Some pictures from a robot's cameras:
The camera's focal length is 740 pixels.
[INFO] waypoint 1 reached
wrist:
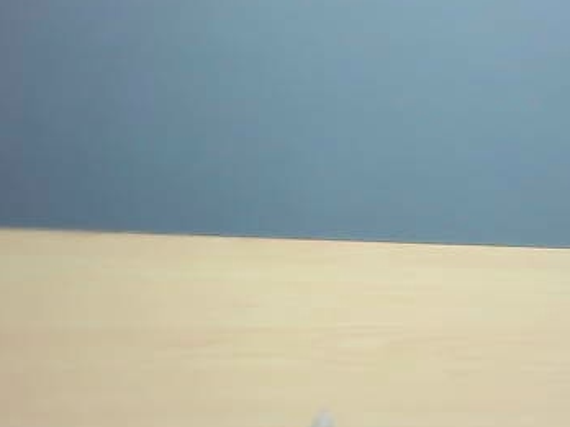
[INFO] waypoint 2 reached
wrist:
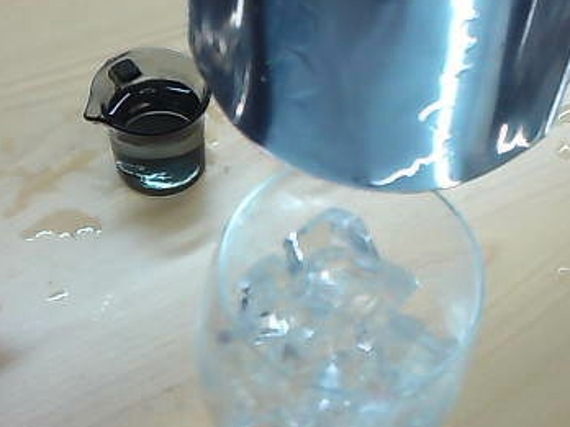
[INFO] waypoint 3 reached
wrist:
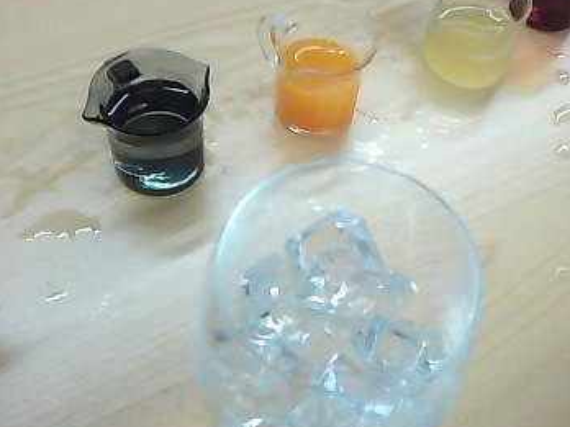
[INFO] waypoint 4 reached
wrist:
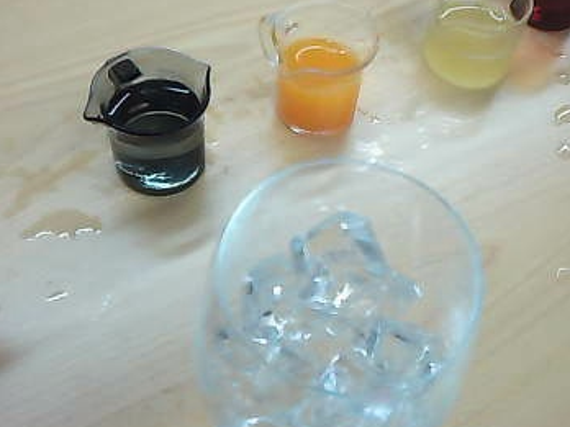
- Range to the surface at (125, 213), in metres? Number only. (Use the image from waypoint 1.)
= 1.60
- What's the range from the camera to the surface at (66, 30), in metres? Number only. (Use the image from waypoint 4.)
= 0.49
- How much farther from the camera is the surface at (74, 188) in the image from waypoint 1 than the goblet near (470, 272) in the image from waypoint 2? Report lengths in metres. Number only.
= 1.16
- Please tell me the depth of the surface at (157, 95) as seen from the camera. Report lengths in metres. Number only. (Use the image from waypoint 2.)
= 0.41
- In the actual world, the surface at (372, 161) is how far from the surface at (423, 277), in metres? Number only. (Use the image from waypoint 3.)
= 0.08
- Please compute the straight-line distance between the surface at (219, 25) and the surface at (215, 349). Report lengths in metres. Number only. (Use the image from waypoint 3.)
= 0.23
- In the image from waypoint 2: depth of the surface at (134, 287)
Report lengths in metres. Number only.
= 0.39
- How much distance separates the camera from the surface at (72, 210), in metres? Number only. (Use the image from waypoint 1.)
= 1.59
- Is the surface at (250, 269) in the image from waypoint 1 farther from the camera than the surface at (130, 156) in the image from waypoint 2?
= yep
